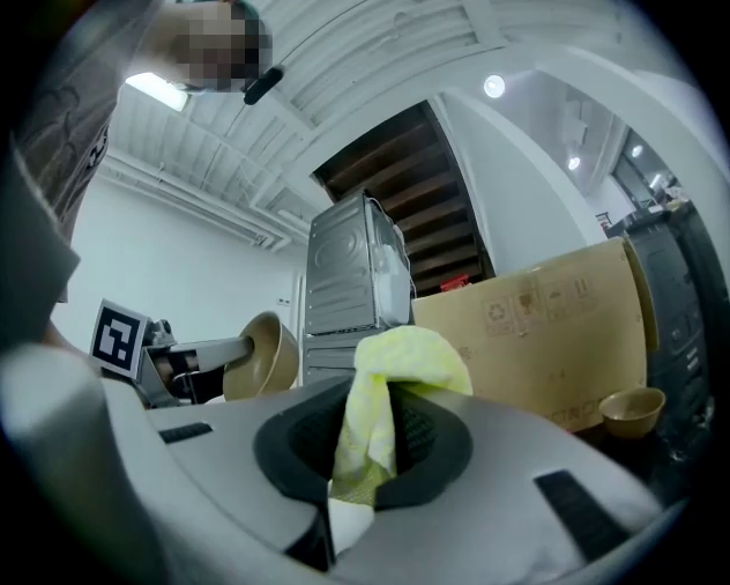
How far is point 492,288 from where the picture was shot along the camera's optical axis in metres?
0.291

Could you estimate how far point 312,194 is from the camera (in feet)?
5.486

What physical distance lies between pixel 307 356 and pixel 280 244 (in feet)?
6.304

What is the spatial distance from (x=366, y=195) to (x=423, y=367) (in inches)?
42.50

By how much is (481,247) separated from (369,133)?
5.348 ft

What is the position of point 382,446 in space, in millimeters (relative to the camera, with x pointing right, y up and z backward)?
(9, -82, -75)

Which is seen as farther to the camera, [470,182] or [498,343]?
[470,182]

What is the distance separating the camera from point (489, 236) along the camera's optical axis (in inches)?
61.26

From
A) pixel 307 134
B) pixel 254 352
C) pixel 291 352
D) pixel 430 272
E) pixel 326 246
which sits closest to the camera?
pixel 291 352

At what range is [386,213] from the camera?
1.176 m

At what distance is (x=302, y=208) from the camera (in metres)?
1.947

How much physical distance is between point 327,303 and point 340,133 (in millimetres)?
1349

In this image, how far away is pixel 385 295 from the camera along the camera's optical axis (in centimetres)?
76.2

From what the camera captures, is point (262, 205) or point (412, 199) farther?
point (262, 205)

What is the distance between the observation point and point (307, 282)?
1.022 meters

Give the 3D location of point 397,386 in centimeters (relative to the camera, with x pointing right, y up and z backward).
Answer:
(1.8, -5.1, -8.7)

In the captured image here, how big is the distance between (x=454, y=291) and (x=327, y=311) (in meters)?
0.663

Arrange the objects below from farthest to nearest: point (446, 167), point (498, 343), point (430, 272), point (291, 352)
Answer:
point (430, 272) → point (446, 167) → point (498, 343) → point (291, 352)

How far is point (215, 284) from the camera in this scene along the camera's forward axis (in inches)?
66.11

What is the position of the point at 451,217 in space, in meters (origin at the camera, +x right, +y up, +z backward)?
(0.858, 0.741, -1.551)

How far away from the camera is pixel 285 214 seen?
1.835 meters

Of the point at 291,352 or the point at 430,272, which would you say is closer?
the point at 291,352

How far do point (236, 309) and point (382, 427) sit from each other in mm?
2351
